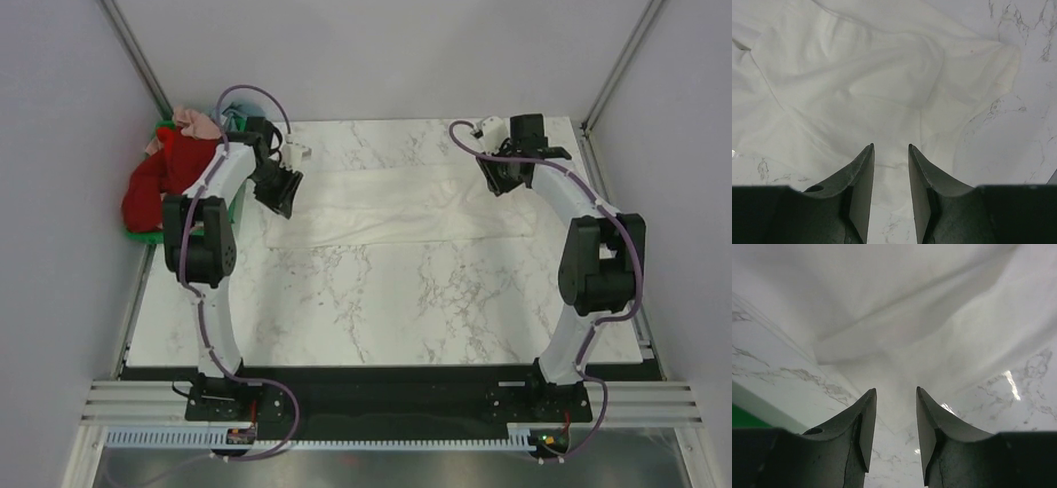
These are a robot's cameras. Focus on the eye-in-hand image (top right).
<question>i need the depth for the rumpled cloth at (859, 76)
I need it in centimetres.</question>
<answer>About 21.9 centimetres</answer>
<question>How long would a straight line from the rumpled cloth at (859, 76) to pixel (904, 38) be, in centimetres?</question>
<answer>About 6.7 centimetres</answer>
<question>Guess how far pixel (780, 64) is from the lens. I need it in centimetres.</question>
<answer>About 20.7 centimetres</answer>
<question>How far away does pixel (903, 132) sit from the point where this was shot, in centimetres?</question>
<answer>About 24.6 centimetres</answer>
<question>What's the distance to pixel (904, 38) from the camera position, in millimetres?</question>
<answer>About 223 millimetres</answer>
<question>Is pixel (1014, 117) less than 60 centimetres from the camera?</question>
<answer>Yes</answer>
